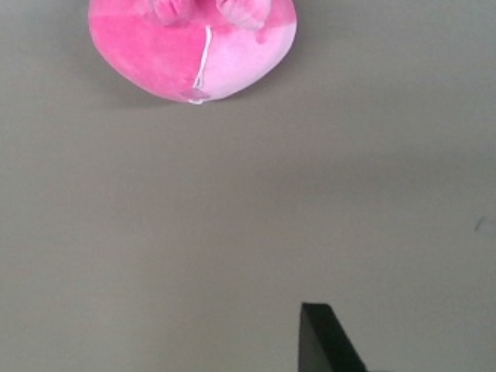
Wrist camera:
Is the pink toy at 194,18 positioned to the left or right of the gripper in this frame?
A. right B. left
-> A
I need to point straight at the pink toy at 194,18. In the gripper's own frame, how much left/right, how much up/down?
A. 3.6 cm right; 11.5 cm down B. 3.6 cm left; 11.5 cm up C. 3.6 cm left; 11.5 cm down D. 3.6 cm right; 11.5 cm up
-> D
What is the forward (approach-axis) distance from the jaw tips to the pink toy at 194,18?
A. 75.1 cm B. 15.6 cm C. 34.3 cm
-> C
